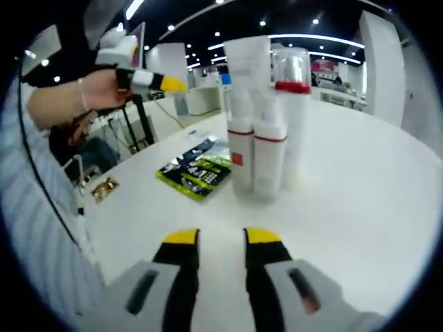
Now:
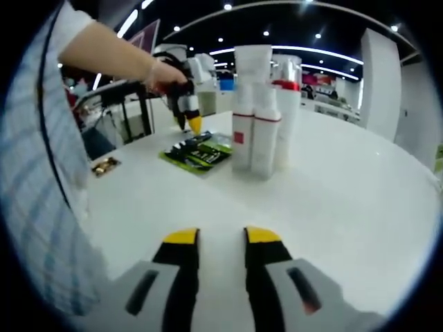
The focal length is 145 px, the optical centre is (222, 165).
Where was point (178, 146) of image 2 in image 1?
[176, 162]
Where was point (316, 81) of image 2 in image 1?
[319, 68]
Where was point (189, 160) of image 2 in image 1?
[186, 181]
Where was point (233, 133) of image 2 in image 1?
[231, 153]
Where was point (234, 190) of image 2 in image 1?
[235, 219]
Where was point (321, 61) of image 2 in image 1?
[321, 47]
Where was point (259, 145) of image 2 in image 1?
[262, 168]
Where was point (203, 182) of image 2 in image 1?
[202, 208]
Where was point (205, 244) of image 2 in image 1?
[203, 284]
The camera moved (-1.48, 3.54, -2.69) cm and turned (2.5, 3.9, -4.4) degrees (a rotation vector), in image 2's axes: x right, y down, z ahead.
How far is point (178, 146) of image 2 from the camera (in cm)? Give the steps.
Same point in image 1: (176, 162)
Lens distortion: small
With the camera's turn undone = (176, 162) rotated by (-2.5, -3.9, 4.4) degrees = (165, 164)
Disparity in y = 164 - 146 = 18 px
Pixels from centre = 164 - 165 = -1 px
Depth = (focal length * move down - pixels from centre * move ahead) / disparity = (145 * 3.54 - (-1) * (-2.69)) / 18 = (513.3 - 2.69) / 18 = 510.61 / 18 = 28.4 cm
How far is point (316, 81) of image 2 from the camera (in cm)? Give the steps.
Same point in image 1: (319, 68)
Lens distortion: too large to triangulate
Depth by eye: about 313.9 cm
